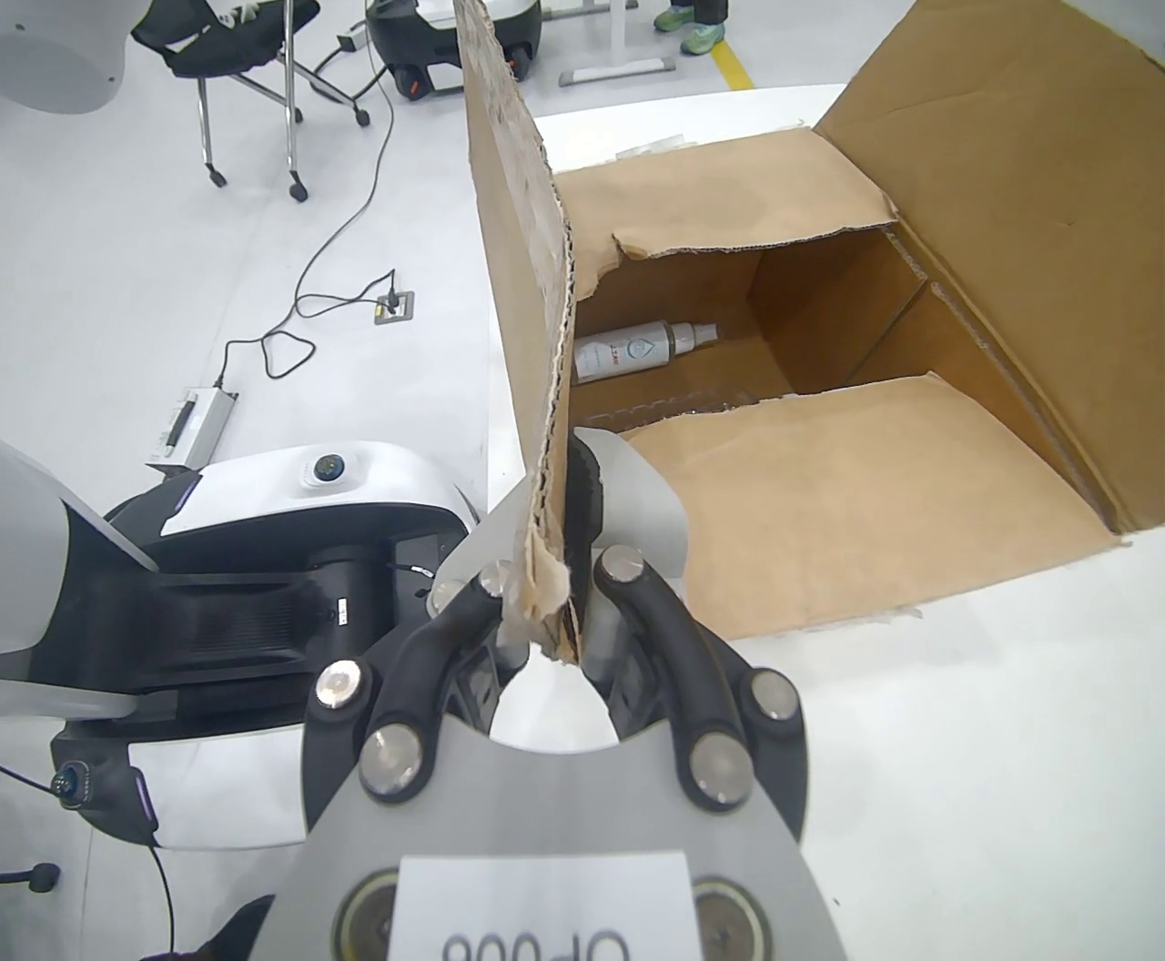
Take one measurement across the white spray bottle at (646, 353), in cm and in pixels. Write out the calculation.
Physical size ≈ 3.8 cm
Edges: (641, 325), (650, 369)
Apparent size = √((650 − 641)² + (369 − 325)²) = 45 px
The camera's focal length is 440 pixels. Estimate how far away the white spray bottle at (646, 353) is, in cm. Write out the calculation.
Depth = focal length × physical size ÷ apparent size = 440 × 3.8 ÷ 45 = 37.2 cm
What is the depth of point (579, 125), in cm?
59.3
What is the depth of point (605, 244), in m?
0.246
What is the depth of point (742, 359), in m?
0.397
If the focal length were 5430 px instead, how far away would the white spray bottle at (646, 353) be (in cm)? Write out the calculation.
Depth = focal length × physical size ÷ apparent size = 5430 × 3.8 ÷ 45 = 458.5 cm
